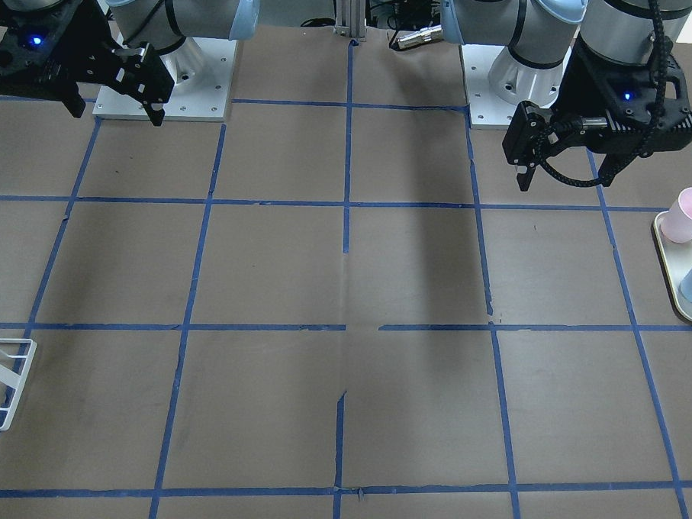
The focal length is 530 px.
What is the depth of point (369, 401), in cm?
79.7
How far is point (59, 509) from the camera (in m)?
0.707
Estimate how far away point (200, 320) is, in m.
0.848
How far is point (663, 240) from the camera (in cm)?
95.1
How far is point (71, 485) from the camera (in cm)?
72.1
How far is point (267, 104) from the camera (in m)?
1.087
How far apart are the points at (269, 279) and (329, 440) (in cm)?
28.1
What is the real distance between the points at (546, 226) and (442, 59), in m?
0.459
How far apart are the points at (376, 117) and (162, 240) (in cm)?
47.3
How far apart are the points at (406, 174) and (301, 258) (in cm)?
26.0
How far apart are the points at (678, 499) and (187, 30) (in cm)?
108.4
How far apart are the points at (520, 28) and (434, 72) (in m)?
0.240
